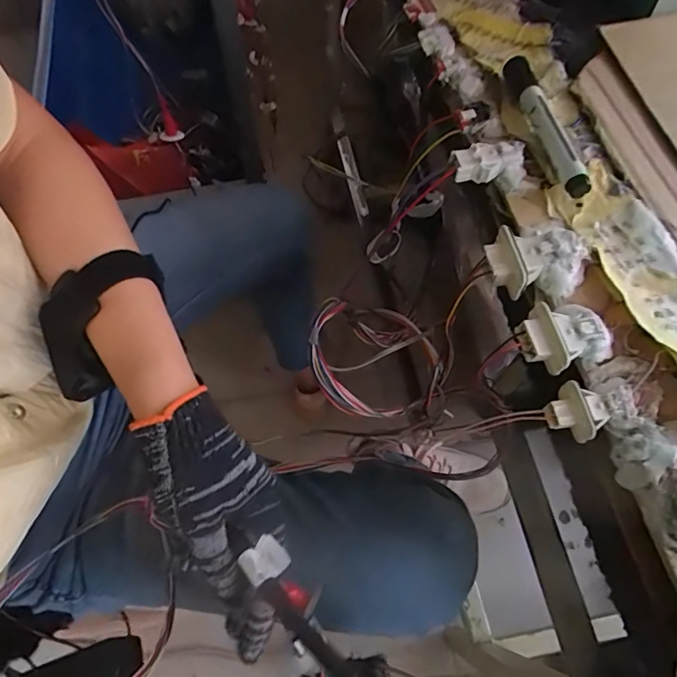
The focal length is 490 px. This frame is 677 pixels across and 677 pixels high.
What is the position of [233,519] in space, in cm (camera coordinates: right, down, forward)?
(-6.2, 10.6, 28.9)

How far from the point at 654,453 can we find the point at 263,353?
83.4 centimetres

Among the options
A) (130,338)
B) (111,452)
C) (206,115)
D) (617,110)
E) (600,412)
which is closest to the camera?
(600,412)

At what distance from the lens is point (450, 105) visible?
1.434ft

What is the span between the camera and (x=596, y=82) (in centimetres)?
41.4

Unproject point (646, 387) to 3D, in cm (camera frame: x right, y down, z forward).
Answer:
(17.4, 2.8, 27.7)

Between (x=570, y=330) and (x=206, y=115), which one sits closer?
(x=570, y=330)

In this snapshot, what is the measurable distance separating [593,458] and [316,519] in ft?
0.64

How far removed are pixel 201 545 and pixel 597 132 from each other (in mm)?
397

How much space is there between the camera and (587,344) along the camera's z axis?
11.10 inches

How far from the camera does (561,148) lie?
0.35 meters

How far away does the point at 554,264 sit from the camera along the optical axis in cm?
30.1

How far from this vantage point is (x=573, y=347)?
28.1 cm

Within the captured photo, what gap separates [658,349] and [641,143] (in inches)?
7.66

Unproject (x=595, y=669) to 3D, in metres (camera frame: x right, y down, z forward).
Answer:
(0.203, 0.261, 0.388)

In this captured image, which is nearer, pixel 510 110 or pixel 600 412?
pixel 600 412

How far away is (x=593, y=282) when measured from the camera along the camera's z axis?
31.4 centimetres

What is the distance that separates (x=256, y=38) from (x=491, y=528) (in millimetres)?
1119

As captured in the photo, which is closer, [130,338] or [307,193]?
[130,338]

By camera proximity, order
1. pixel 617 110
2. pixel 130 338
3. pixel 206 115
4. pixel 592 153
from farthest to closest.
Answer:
1. pixel 206 115
2. pixel 617 110
3. pixel 592 153
4. pixel 130 338

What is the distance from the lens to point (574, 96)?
39.4 centimetres

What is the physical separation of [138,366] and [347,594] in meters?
0.21

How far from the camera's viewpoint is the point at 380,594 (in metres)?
0.33
